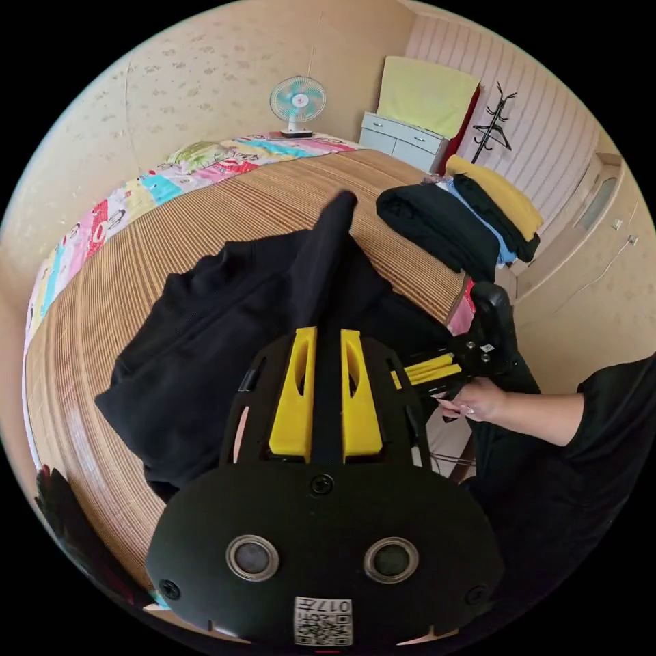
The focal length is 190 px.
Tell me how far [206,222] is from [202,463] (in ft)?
1.729

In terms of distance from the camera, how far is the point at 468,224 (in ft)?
1.268

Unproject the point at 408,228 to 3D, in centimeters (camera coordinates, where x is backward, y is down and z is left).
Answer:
(-42.1, -26.5, -19.6)

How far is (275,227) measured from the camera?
1.314 ft

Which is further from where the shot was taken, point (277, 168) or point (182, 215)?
point (277, 168)

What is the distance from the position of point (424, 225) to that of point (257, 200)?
1.533 feet

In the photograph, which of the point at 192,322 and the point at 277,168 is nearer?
the point at 192,322

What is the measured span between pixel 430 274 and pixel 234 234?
1.495 ft

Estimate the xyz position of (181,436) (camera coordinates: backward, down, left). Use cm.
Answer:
(-17.9, 12.7, 18.7)

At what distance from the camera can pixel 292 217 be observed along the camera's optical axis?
428 mm

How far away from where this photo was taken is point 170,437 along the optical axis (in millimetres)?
173

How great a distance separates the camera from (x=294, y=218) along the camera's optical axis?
42.7 centimetres

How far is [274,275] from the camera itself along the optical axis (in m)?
0.310

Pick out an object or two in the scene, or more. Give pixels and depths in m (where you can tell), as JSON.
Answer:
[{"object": "black long sleeve", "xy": [205, 355], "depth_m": 0.234}, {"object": "bed", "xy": [102, 328]}]

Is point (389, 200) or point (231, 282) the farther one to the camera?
point (389, 200)

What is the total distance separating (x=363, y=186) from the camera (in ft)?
1.891

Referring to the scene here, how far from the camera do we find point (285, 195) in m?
0.485

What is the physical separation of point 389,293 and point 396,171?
0.850 meters
